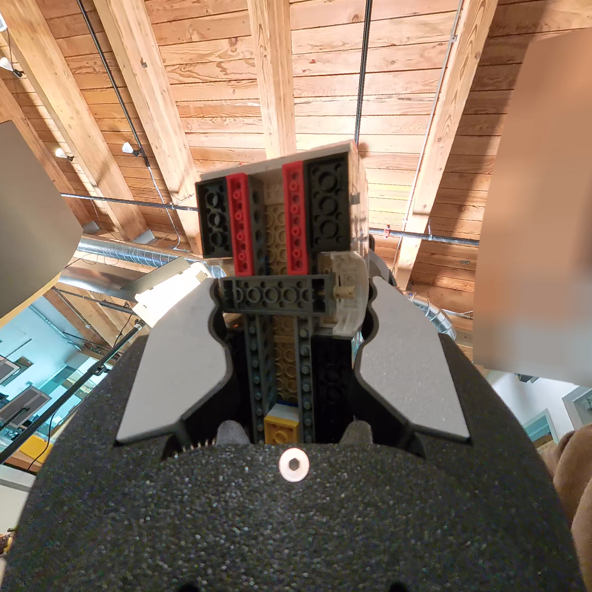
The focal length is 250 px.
1. Which has more distance from the camera: point (252,3) or point (379,431)?
point (252,3)
2. Camera-to-point (100,165) range (metres)? Number only.
3.07
3. Estimate the real-world distance between point (245,124) and point (289,344). Report lengths in metres. Number only.
2.84
4. If you measured straight from point (47,95) to point (100,165) with a ruler, what would you get (metres)? Number only.
0.70
5. Checking: how far is point (288,358) from point (379,431) (metres)? Number only.
0.05
